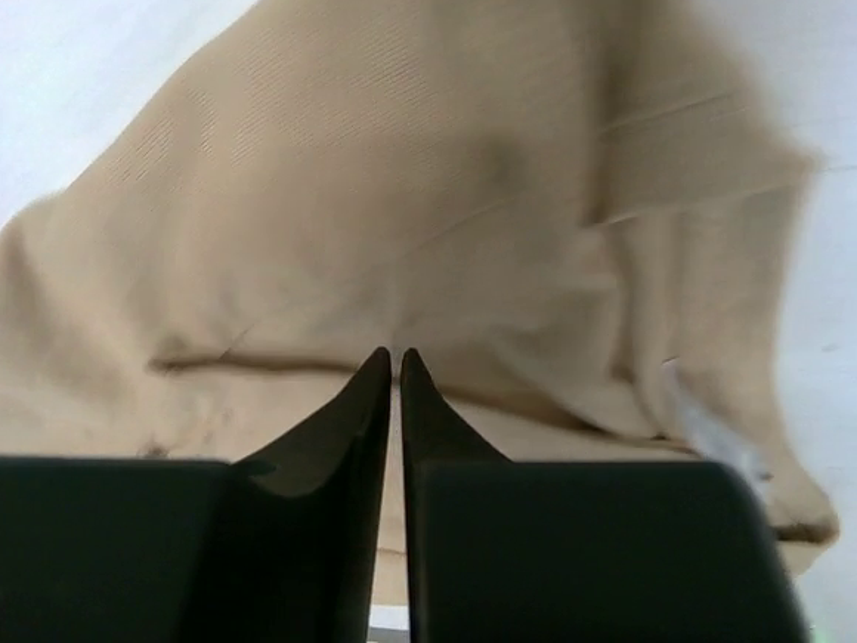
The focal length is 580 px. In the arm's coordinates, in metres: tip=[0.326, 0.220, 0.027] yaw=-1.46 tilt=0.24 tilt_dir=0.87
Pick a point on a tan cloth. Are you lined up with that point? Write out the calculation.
Tan cloth: at (435, 185)
Spot straight below the gripper: (400, 342)
Error right in the image: about 0.007 m
Error up in the image: about 0.046 m
Image right, in the arm's axes = (cos(yaw), sin(yaw)) = (cos(-1.46), sin(-1.46)) = (0.111, -0.994)
Image up, in the arm's axes = (-sin(yaw), cos(yaw)) = (0.994, 0.111)
Move = error right * image right + error up * image up = 0.007 * (0.111, -0.994) + 0.046 * (0.994, 0.111) = (0.047, -0.002) m
Goal = tip + move = (0.326, 0.220) + (0.047, -0.002) = (0.373, 0.218) m
Distance to move = sqrt(0.047^2 + (-0.002)^2) = 0.047 m
Lined up (within 0.02 m)? 0.047 >= 0.02, so no
